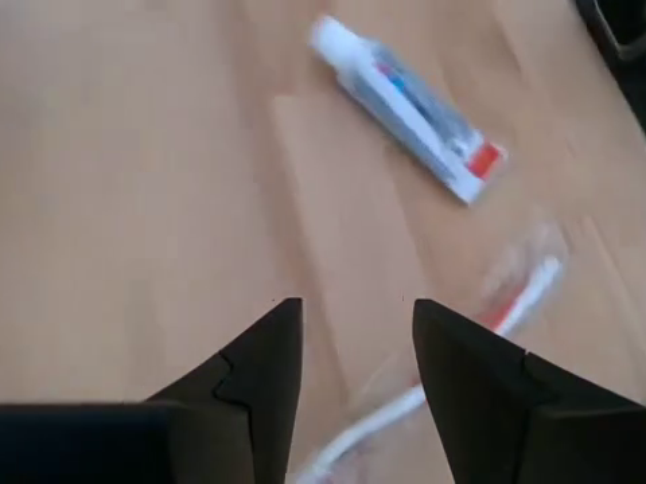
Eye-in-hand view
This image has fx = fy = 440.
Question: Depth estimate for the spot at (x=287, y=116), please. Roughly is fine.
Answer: About 20cm

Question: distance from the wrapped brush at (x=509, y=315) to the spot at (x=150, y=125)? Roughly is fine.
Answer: About 17cm

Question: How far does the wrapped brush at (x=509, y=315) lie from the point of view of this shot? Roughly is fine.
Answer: About 19cm

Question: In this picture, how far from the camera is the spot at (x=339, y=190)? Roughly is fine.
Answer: About 19cm

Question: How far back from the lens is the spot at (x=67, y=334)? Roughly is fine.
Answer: About 15cm

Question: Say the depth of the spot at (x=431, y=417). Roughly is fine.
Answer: About 17cm

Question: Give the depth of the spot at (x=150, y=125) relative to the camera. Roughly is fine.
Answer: About 18cm

